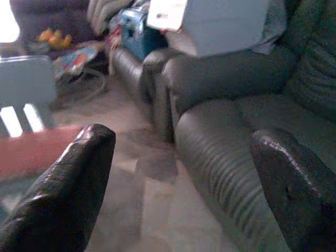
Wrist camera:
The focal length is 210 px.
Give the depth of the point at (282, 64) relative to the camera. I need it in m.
0.885 m
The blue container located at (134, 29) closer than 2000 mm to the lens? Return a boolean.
true
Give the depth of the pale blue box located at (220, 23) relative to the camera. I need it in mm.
798 mm
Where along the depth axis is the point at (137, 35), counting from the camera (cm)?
121.4 cm
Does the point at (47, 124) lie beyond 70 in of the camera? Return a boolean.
false
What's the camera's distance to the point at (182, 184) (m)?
1.060 m
